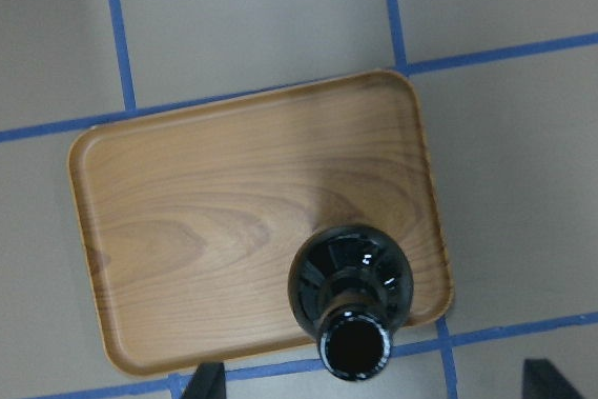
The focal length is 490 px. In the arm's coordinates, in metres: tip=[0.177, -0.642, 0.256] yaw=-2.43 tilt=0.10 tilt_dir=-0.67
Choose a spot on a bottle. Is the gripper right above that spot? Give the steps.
Bottle: pixel (349, 279)
Going straight down, the gripper lands at: (363, 326)
Offset right in the picture ≈ -0.005 m
Offset up in the picture ≈ 0.010 m
Picture right, in the arm's axes = (cos(yaw), sin(yaw)) = (cos(-2.43), sin(-2.43)) = (-0.757, -0.653)
Picture up, in the arm's axes = (-sin(yaw), cos(yaw)) = (0.653, -0.757)
Move = offset right · picture right + offset up · picture up = -0.005 · (-0.757, -0.653) + 0.010 · (0.653, -0.757) = (0.010, -0.004) m
Goal = tip + move = (0.177, -0.642) + (0.010, -0.004) = (0.187, -0.646) m
Distance to move = √(0.010² + (-0.004)²) = 0.011 m
Lined up (within 0.02 m)? 0.011 < 0.02, so yes
